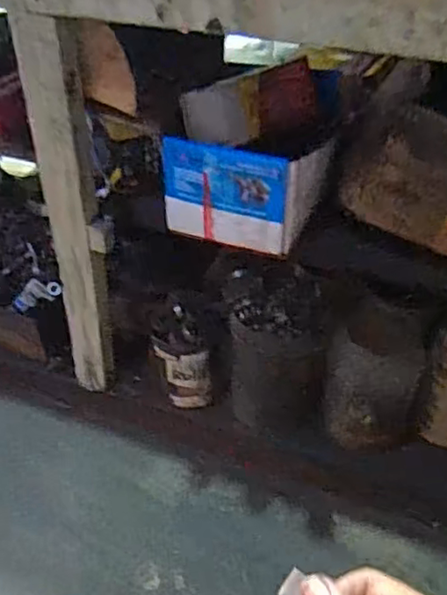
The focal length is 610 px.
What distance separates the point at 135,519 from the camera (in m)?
1.00

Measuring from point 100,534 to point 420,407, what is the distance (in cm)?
57.5

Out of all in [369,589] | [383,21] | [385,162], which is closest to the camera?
[369,589]

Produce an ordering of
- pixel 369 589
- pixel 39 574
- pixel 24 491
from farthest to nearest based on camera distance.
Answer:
1. pixel 24 491
2. pixel 39 574
3. pixel 369 589

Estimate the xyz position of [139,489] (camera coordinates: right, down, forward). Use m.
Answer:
(-0.152, 0.347, 1.057)

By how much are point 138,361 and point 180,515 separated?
299 millimetres

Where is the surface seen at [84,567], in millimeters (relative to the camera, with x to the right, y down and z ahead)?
(-224, 435, 922)

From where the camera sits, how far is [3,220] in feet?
4.20

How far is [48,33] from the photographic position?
765 mm

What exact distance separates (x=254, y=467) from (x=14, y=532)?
1.434 feet

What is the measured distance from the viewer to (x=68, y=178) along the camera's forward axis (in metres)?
0.88

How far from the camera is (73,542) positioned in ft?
3.13

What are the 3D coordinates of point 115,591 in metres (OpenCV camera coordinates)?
(-0.170, 0.465, 0.902)

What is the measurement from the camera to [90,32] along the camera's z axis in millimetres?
800

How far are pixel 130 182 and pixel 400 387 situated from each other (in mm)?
547

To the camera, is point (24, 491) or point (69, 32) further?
point (24, 491)

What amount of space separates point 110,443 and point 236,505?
282 mm

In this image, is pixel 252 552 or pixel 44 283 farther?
pixel 44 283

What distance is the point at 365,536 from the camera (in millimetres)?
1007

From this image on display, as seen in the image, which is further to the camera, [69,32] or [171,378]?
[171,378]

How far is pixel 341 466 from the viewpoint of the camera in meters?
1.04

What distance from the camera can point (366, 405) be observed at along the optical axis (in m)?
1.03

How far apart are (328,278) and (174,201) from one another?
0.27 metres
